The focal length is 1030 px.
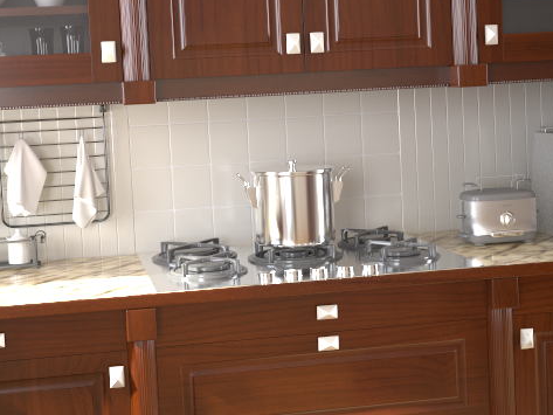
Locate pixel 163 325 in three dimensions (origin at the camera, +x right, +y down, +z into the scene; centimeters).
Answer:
(-27, 28, 246)

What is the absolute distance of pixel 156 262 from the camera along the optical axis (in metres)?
2.82

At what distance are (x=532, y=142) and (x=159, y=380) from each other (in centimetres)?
145

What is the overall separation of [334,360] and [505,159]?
3.31ft

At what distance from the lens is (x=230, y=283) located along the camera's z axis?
248 cm

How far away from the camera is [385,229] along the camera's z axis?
3.05m

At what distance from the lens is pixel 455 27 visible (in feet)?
8.69

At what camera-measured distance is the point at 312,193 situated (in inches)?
106

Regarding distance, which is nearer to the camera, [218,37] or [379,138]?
[218,37]

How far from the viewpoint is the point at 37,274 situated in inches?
108

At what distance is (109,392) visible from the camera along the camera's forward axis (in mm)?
2451

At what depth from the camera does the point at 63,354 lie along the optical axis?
242 centimetres

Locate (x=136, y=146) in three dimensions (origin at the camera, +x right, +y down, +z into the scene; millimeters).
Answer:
(-408, -177, 2979)

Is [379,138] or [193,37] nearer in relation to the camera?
[193,37]

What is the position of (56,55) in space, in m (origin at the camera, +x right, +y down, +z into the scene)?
(-0.53, -0.37, 2.45)

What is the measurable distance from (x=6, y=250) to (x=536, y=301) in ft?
4.78

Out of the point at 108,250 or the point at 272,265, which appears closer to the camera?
the point at 272,265

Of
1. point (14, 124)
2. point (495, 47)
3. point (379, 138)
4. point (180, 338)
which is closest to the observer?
point (180, 338)

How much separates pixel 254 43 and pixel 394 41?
0.36m

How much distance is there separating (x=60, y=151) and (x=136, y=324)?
74 cm

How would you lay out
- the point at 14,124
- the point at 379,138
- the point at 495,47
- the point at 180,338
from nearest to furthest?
the point at 180,338, the point at 495,47, the point at 14,124, the point at 379,138

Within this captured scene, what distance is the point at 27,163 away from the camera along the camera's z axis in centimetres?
284

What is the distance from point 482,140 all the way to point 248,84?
0.94 meters
